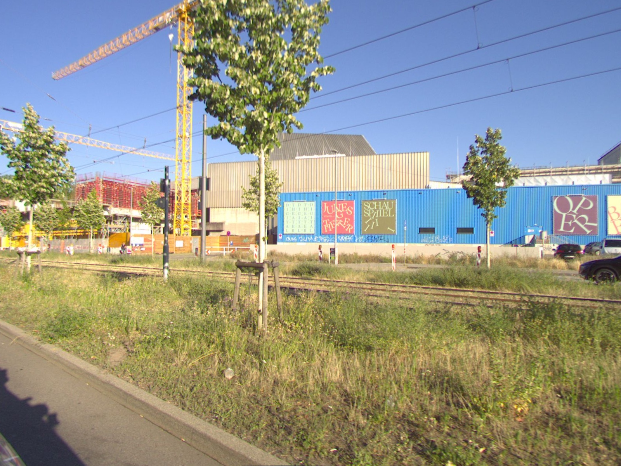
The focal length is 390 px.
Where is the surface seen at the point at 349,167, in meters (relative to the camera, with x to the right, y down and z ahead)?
(7.07, -11.66, 71.15)

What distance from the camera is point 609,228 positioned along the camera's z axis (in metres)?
45.0

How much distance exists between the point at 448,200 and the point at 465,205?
2020mm

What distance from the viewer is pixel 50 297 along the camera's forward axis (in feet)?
30.2

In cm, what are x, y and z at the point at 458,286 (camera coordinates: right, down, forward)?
(492, 174, 1330)

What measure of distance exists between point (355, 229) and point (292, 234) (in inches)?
338

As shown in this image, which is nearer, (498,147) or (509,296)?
(509,296)

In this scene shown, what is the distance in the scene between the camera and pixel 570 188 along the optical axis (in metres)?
45.9

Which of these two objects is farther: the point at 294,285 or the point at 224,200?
the point at 224,200

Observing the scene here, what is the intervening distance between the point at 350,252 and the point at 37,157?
26.4 metres

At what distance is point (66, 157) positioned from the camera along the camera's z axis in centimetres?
1320

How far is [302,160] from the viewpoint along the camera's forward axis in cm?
7700

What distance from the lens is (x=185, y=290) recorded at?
8891 millimetres

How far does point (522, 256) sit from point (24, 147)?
96.0ft

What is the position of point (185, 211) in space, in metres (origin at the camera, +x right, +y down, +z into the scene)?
(-23.43, -4.00, 71.31)

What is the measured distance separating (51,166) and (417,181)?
62454 mm

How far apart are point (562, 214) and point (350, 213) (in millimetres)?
23889

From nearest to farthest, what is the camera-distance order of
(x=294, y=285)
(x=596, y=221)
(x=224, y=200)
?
(x=294, y=285)
(x=596, y=221)
(x=224, y=200)

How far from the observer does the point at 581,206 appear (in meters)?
45.6

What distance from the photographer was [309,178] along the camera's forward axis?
72683 millimetres

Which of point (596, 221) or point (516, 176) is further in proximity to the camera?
point (596, 221)

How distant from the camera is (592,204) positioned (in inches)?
1783

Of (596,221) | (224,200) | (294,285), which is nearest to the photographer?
(294,285)
